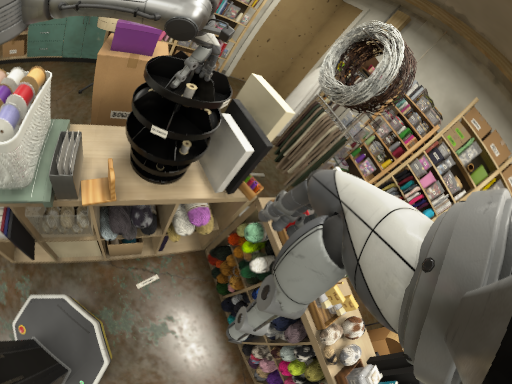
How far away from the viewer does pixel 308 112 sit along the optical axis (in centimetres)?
159.7

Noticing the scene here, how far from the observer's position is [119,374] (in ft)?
2.29

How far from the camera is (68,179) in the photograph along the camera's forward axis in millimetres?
446

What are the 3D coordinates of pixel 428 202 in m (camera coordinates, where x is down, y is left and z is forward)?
(0.122, -2.002, 1.857)

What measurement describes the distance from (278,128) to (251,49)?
338.6cm

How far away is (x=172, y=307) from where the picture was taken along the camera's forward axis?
1149 millimetres

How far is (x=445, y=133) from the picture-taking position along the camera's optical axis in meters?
1.53

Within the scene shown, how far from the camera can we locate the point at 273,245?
3.063ft

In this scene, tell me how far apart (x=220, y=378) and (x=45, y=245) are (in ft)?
4.36

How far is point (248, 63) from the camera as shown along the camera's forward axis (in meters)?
3.49

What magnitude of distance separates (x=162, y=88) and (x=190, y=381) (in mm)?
1531

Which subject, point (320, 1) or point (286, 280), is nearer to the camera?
point (286, 280)

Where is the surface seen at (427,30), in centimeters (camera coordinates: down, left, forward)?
(-234.8, -249.4, 164.5)

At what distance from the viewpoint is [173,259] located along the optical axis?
1.35 meters

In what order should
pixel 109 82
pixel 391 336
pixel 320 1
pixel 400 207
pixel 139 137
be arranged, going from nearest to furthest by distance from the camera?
pixel 400 207 < pixel 139 137 < pixel 109 82 < pixel 391 336 < pixel 320 1

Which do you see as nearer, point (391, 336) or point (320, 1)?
point (391, 336)

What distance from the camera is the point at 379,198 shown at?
0.07 metres

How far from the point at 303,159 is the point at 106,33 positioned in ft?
9.57

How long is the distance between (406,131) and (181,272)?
258.1 cm

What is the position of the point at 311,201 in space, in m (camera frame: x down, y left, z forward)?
(0.005, -0.032, 0.118)

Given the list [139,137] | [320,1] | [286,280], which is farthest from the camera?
[320,1]

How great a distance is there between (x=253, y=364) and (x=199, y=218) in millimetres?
1059

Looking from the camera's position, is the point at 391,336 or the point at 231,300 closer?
the point at 231,300
